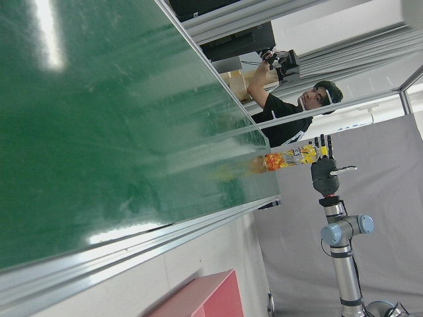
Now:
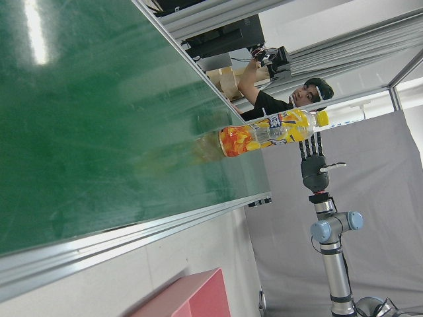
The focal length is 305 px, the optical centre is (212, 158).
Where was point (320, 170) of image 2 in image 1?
[331, 173]
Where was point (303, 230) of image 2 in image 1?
[312, 233]
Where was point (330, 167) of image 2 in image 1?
[341, 170]
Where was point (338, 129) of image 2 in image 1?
[348, 132]
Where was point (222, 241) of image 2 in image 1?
[233, 243]
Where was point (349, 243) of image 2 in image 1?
[359, 246]
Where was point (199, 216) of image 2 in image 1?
[222, 219]
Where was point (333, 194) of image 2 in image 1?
[343, 197]
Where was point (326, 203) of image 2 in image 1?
[336, 207]
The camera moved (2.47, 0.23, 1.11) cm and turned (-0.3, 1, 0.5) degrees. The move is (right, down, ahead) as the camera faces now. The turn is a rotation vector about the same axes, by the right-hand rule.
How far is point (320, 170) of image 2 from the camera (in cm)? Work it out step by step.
Same point in image 1: (331, 173)
Lens distortion: small
With the camera's turn undone = (331, 173) rotated by (0.3, -1, -0.5) degrees = (325, 170)
Parallax in x = 325 − 320 = 5 px, too small to triangulate
Depth by eye ≈ 131.3 cm
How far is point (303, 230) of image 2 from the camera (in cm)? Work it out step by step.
Same point in image 1: (312, 233)
Lens distortion: small
With the camera's turn undone = (312, 233) rotated by (0.3, -1, -0.5) degrees = (307, 230)
Parallax in x = 307 − 303 = 4 px, too small to triangulate
Depth by eye ≈ 164.0 cm
